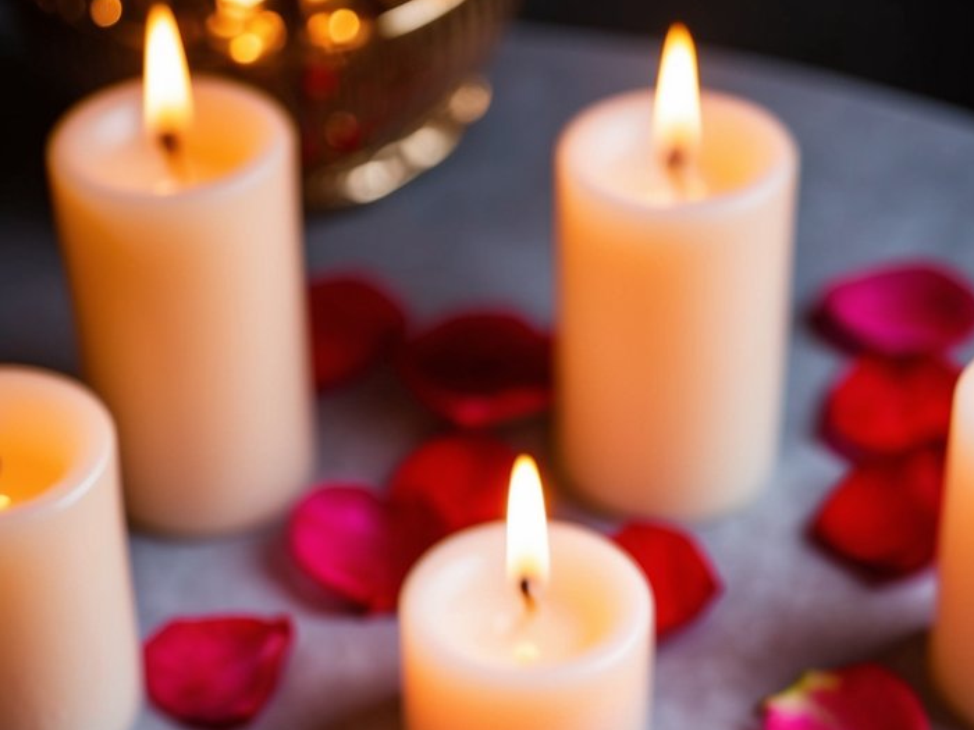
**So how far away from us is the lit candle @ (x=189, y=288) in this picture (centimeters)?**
81.6 centimeters.

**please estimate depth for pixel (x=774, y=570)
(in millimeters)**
Maybe 849 millimeters.

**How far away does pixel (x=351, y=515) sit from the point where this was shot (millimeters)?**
Around 846 millimeters.

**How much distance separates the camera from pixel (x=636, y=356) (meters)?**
It's 0.836 meters away.

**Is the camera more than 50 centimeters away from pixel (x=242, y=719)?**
yes

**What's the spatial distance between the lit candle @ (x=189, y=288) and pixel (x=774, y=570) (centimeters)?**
Approximately 16.6 centimeters.

